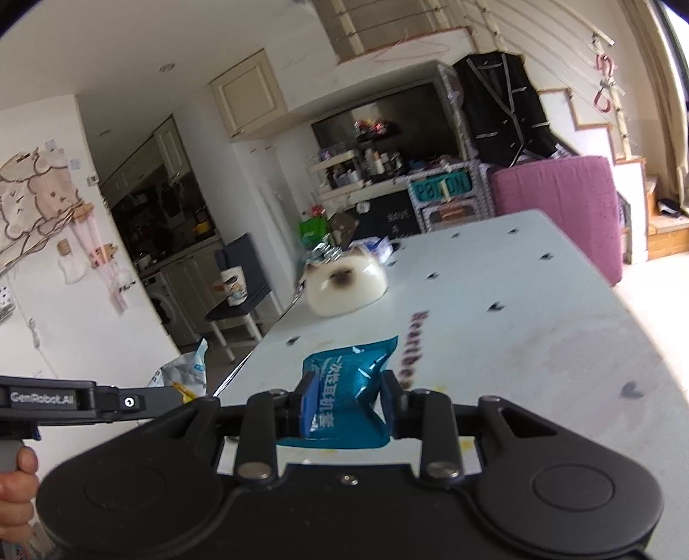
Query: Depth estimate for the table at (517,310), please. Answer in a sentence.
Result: The table at (517,310) appears at a camera distance of 460mm.
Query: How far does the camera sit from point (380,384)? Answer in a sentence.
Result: Relative to the camera, point (380,384) sits at a depth of 133mm.
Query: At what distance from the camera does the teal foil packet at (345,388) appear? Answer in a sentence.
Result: The range from the camera to the teal foil packet at (345,388) is 134mm.
